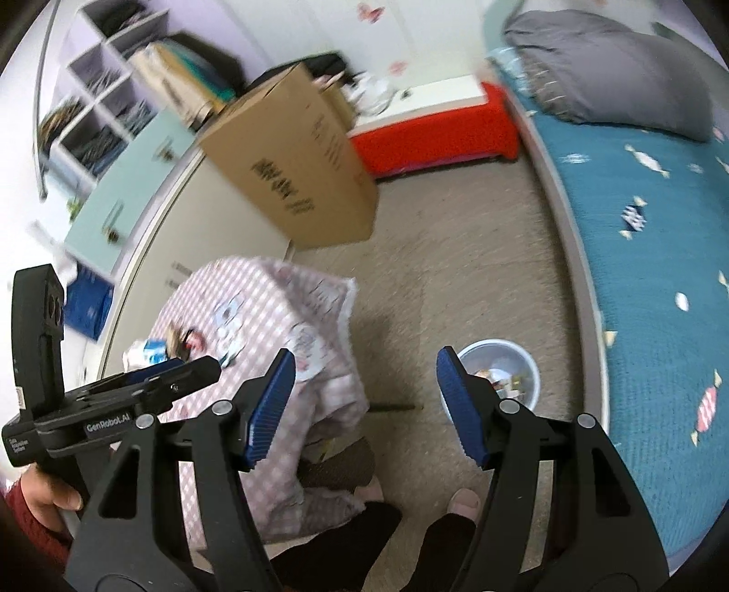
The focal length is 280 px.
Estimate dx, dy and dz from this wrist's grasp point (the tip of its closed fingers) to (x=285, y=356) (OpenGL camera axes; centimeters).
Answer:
(-3.4, 0.5, 2.1)

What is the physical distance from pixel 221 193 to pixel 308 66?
72.6cm

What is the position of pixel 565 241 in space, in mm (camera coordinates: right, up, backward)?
(562, 112, -647)

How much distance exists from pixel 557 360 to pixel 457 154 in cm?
103.1

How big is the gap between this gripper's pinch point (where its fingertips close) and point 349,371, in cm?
27.6

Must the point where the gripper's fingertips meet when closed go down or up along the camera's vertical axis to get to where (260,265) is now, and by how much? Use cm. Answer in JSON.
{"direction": "up", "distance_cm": 6.3}

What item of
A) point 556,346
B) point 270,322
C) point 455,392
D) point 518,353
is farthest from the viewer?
point 556,346

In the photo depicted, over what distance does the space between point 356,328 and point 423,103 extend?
42.13 inches

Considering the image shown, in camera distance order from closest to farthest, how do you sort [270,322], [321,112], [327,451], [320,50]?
[270,322] → [327,451] → [321,112] → [320,50]

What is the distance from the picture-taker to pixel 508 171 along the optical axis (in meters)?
1.206

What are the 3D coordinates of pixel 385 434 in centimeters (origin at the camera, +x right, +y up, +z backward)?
(6.7, -54.8, -89.1)

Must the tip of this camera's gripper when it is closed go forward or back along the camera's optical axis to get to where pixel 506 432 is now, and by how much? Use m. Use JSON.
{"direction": "back", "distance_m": 0.064}

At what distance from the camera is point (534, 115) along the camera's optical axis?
74.9cm

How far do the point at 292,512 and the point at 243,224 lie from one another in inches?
46.99

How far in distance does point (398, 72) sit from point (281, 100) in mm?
786

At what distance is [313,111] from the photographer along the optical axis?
0.954 meters

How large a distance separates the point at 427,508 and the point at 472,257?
3.188 ft

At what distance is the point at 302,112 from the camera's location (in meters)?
0.898

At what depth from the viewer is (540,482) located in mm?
579

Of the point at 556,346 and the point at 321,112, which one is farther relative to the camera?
the point at 321,112

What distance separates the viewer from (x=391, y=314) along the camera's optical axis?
1.125m

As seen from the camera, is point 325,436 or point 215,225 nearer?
point 325,436

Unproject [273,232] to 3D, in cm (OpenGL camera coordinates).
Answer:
(-48.8, 24.9, -139.9)

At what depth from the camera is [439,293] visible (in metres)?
1.079

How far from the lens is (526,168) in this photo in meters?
1.164

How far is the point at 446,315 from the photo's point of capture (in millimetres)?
1021
